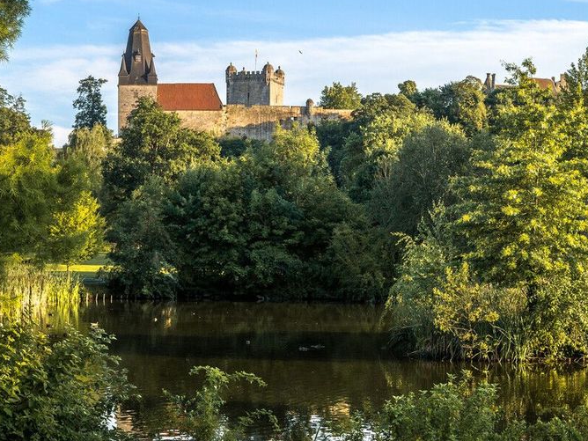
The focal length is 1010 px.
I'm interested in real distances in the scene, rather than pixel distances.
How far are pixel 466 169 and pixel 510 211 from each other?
1233 cm

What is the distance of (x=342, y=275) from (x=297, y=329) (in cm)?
941

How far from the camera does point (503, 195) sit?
2274cm

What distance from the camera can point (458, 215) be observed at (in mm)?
31523

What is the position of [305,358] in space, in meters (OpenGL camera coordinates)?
(0.25, -3.15, -23.02)

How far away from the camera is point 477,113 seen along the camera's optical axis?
64619mm

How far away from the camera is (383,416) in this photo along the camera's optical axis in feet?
43.3

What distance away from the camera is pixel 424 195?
36082mm

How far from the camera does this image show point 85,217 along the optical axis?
41.8m

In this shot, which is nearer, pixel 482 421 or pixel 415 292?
pixel 482 421

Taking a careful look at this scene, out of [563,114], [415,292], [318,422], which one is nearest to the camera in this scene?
[318,422]

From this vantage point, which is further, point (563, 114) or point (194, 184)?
point (194, 184)

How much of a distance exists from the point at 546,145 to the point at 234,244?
18.2 metres

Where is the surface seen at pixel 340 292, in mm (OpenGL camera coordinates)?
(1791, -2800, -39187)

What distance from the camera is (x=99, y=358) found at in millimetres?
12434

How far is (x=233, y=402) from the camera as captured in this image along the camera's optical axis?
16898 mm

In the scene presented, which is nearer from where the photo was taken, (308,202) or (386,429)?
(386,429)

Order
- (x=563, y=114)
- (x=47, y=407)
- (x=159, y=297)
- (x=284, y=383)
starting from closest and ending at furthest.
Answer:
(x=47, y=407) < (x=284, y=383) < (x=563, y=114) < (x=159, y=297)

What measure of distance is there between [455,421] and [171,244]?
28.9 m

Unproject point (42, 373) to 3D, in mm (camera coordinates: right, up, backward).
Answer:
(-2812, -1713, -11247)

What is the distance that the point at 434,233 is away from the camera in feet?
97.3

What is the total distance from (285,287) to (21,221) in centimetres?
2791

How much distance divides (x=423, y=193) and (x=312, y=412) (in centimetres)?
2076
